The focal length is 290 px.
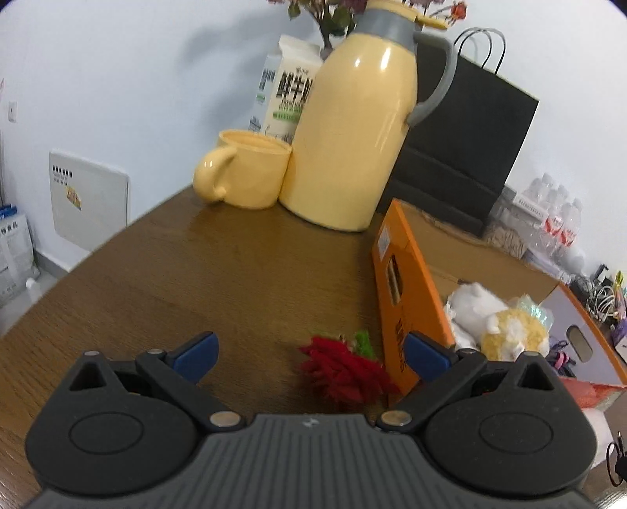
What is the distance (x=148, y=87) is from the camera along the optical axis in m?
0.528

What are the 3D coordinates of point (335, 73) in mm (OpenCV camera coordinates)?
(27, -215, 284)

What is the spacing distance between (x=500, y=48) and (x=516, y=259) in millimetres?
449

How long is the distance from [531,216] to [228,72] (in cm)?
65.4

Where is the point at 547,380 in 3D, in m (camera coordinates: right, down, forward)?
(0.075, 0.038, 0.065)

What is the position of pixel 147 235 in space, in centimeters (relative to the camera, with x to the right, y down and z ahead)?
(-15.3, -2.4, 24.3)

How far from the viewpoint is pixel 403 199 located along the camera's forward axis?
0.475m

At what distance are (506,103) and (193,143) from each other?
0.638 m

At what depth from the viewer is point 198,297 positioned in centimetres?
20.5

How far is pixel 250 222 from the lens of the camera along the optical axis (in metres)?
0.320

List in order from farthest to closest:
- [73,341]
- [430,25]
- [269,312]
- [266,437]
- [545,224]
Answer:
[545,224], [430,25], [269,312], [73,341], [266,437]

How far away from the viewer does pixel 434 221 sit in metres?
0.324

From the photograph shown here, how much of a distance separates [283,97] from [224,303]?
307 mm

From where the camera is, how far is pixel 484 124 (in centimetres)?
39.1

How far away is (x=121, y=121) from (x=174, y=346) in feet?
2.336

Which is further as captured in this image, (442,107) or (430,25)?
(442,107)

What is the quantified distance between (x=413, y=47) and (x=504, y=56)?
338mm

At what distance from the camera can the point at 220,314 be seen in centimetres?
19.9

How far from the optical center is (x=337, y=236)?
0.357 m

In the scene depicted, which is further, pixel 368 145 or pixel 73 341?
pixel 368 145

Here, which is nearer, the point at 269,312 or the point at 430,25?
the point at 269,312

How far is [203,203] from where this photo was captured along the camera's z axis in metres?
0.325

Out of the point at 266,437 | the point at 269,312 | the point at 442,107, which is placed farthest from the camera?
the point at 442,107
